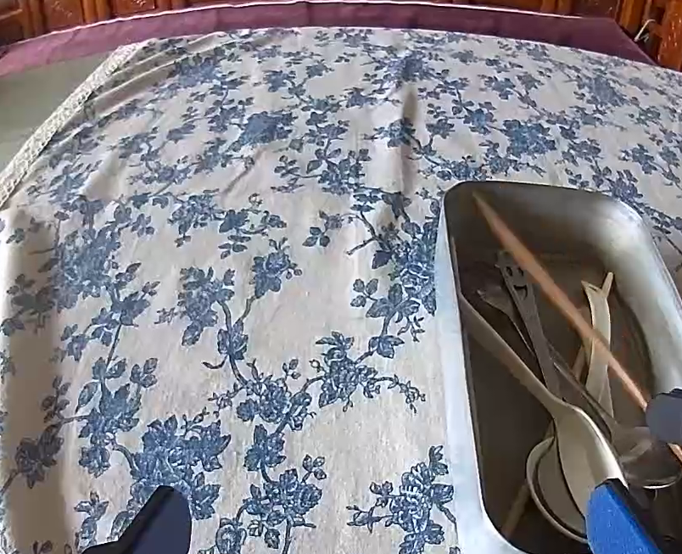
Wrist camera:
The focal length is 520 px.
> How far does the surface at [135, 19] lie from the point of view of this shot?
The surface at [135, 19] lies at roughly 113.2 cm from the camera.
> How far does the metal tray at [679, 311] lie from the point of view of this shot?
The metal tray at [679, 311] lies at roughly 22.2 cm from the camera.
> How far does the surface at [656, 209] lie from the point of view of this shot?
The surface at [656, 209] lies at roughly 37.0 cm from the camera.
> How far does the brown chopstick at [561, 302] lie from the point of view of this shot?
The brown chopstick at [561, 302] lies at roughly 25.5 cm from the camera.
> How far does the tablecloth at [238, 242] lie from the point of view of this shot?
The tablecloth at [238, 242] lies at roughly 33.8 cm from the camera.
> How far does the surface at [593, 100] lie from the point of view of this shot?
The surface at [593, 100] lies at roughly 50.9 cm from the camera.
